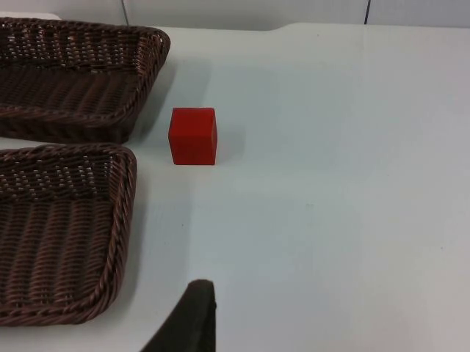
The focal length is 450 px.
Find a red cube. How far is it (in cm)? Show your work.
Location: (193, 128)
Opposite edges: (192, 108), (192, 164)
Apparent size = 164 - 108 = 56 px
True size ≈ 6.6 cm
Depth = focal length · true size / apparent size = 450 · 6.6 / 56 = 53.0 cm
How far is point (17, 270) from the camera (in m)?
0.435
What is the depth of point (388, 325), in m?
0.396
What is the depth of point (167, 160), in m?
0.540
